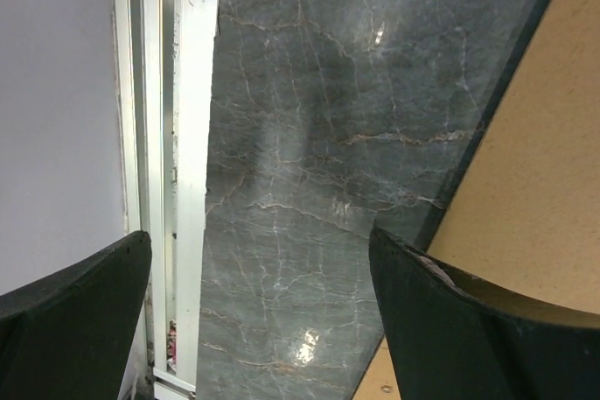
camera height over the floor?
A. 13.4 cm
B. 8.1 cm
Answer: A
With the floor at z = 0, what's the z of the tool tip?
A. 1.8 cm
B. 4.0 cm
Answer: A
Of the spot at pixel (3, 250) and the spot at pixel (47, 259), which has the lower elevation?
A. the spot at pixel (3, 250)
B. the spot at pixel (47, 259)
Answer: B
